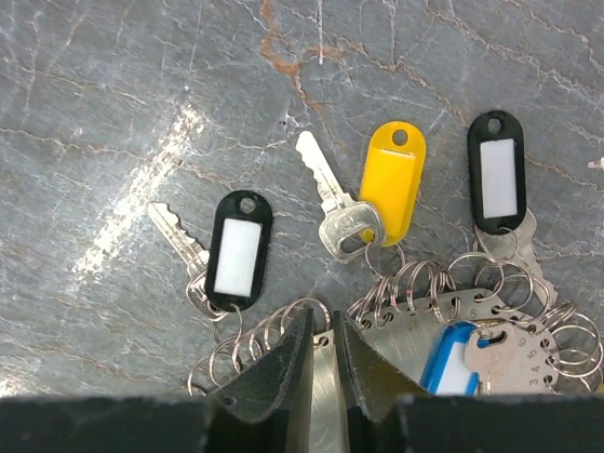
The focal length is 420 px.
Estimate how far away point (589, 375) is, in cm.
18.9
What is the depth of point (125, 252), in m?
0.165
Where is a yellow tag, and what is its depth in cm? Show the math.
Position in the image: (393, 164)
Edge pixels: (363, 177), (417, 189)
Size in the image = √((417 - 363)² + (189 - 177)²) = 55 px
True size ≈ 2.1 cm
Depth = focal length · true size / size in the image = 420 · 2.1 / 55 = 16.0 cm
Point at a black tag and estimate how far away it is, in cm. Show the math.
Position in the image: (242, 224)
Edge pixels: (229, 310), (248, 190)
Size in the image = √((248 - 229)² + (310 - 190)²) = 121 px
True size ≈ 4.8 cm
Depth = focal length · true size / size in the image = 420 · 4.8 / 121 = 16.7 cm
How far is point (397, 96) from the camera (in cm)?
16.0
